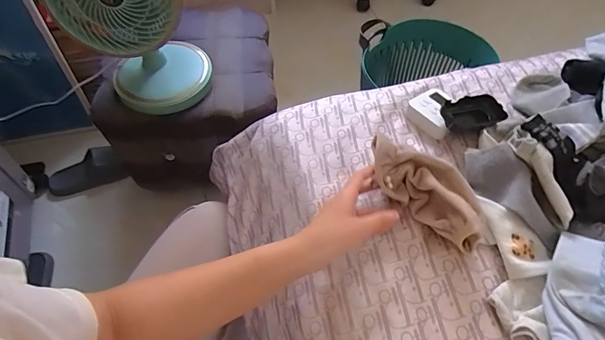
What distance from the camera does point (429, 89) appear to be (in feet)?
2.158

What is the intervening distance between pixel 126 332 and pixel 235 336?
491mm

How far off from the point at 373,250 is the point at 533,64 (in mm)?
470

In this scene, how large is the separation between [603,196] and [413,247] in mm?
250

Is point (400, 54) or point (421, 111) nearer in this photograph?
point (421, 111)

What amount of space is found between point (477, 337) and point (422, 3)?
5.004 feet

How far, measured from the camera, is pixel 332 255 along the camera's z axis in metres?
0.425

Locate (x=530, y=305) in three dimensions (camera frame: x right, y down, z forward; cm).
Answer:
(25.6, 15.2, 44.2)

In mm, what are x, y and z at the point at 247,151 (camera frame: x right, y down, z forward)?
(-89, -29, 634)

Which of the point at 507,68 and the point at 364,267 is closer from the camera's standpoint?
the point at 364,267

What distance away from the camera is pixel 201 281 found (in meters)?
0.407

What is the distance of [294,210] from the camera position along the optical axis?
541 mm

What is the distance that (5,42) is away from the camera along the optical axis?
0.973 metres

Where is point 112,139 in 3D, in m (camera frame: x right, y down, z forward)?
(-0.427, -0.068, 0.889)

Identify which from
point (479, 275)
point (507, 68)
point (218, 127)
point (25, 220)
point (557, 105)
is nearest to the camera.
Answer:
point (479, 275)

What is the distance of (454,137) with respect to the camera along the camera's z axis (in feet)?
1.950

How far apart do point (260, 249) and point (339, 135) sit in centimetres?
24.5

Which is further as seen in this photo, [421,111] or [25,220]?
[25,220]

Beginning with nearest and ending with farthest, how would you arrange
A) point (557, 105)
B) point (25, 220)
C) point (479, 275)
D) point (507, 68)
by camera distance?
1. point (479, 275)
2. point (557, 105)
3. point (507, 68)
4. point (25, 220)

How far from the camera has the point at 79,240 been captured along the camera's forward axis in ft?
3.698

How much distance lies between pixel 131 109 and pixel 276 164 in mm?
417

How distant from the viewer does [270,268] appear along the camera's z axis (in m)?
0.404

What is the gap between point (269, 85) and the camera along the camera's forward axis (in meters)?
0.917
